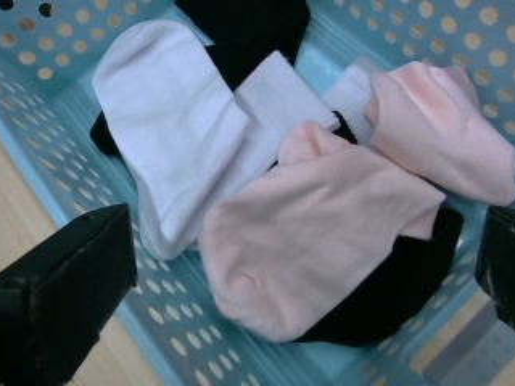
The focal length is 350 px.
from the camera's view, the blue basket at pixel (23, 50) is, relative to the black sock at pixel (393, 293), on the left.
Horizontal move in the image needed to bring the pale pink fabric sock at pixel (298, 237) to the blue basket at pixel (23, 50): left.
Considering only the image's vertical axis, the way the pale pink fabric sock at pixel (298, 237) lies from the blue basket at pixel (23, 50) is down.
In image terms, the vertical direction the blue basket at pixel (23, 50) must move to reach the black sock at pixel (393, 293) is down.
